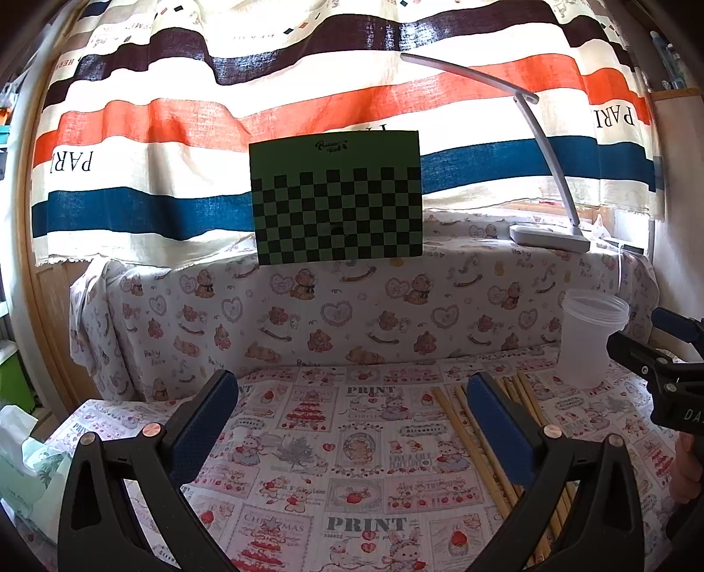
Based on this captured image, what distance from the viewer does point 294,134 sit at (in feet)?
1.035

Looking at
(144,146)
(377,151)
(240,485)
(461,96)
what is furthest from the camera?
(461,96)

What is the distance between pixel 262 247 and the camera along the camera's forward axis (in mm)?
277

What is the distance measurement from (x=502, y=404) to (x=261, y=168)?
279mm

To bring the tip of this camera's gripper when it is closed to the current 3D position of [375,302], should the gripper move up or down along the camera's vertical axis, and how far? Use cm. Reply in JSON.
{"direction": "up", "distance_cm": 2.4}

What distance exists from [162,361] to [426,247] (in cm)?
42.8

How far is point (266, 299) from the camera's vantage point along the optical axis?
1.032ft

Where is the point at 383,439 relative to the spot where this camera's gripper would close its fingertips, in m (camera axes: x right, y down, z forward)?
(0.030, 0.098, 0.090)

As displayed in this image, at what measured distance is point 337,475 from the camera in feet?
0.601

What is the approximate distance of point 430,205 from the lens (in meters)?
0.394

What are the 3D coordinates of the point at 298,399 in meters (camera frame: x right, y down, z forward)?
(-0.059, 0.119, 0.284)

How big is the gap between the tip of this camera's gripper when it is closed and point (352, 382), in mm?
196

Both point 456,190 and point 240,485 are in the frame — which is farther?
point 456,190

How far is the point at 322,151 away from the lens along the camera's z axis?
241 millimetres

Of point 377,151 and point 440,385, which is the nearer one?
point 377,151

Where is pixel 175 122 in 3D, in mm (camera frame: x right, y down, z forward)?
(-227, -223, 243)

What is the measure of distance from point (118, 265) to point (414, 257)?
43.7 cm

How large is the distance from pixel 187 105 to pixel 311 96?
0.168m

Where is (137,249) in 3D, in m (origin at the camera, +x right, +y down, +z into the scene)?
(-0.289, -0.060, 0.281)

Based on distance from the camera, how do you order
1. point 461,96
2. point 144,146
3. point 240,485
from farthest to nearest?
1. point 461,96
2. point 144,146
3. point 240,485

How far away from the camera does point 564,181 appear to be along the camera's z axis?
28.7 centimetres

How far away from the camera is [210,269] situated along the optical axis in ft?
1.015

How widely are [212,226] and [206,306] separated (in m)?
0.110

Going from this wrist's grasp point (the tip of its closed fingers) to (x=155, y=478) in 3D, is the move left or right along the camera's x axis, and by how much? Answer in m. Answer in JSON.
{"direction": "left", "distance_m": 0.048}

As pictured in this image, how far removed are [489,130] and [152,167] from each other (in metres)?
0.520

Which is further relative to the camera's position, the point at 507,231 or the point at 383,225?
the point at 507,231

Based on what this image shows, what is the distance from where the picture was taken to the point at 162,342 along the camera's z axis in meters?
0.344
